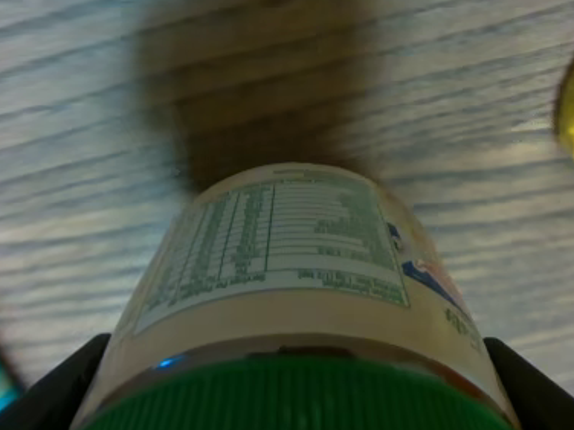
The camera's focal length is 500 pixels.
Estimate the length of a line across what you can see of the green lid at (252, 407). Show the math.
True size ≈ 4.7 cm
Endpoints: (112, 407), (486, 407)
Size in the image = 486 - 112 = 374 px
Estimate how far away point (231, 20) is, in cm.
11.3
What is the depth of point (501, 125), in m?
0.13
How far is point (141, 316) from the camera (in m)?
0.08
